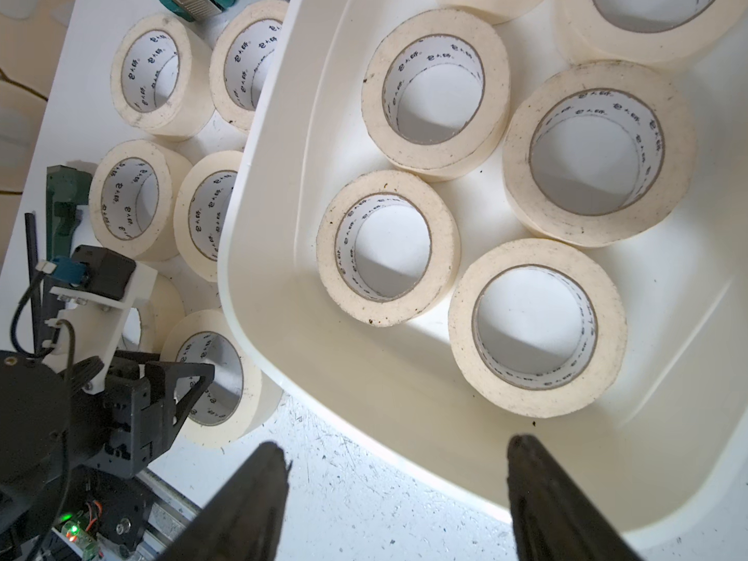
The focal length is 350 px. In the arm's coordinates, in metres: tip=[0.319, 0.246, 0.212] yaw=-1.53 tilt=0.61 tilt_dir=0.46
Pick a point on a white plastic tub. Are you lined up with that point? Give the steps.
White plastic tub: at (713, 277)
Going straight down, the gripper lands at: (451, 361)
Error right in the picture ~ 0.174 m
Error up in the picture ~ 0.057 m
Picture right, in the arm's axes = (cos(yaw), sin(yaw)) = (cos(-1.53), sin(-1.53)) = (0.041, -0.999)
Picture up, in the arm's axes = (-sin(yaw), cos(yaw)) = (0.999, 0.041)
Move = error right * picture right + error up * picture up = 0.174 * (0.041, -0.999) + 0.057 * (0.999, 0.041) = (0.064, -0.171) m
Target = tip + move = (0.319, 0.246) + (0.064, -0.171) = (0.383, 0.075) m
Distance to move = sqrt(0.064**2 + (-0.171)**2) = 0.183 m
Lined up (within 0.02 m)? 0.183 >= 0.02, so no
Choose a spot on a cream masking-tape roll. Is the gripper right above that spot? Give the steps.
Cream masking-tape roll: at (443, 38)
Going straight down, the gripper lands at: (451, 361)
Error right in the picture ~ -0.005 m
Error up in the picture ~ 0.229 m
Picture right, in the arm's axes = (cos(yaw), sin(yaw)) = (cos(-1.53), sin(-1.53)) = (0.041, -0.999)
Picture up, in the arm's axes = (-sin(yaw), cos(yaw)) = (0.999, 0.041)
Move = error right * picture right + error up * picture up = -0.005 * (0.041, -0.999) + 0.229 * (0.999, 0.041) = (0.229, 0.014) m
Target = tip + move = (0.319, 0.246) + (0.229, 0.014) = (0.548, 0.260) m
Distance to move = sqrt(0.229**2 + 0.014**2) = 0.229 m
Lined up (within 0.02 m)? 0.229 >= 0.02, so no
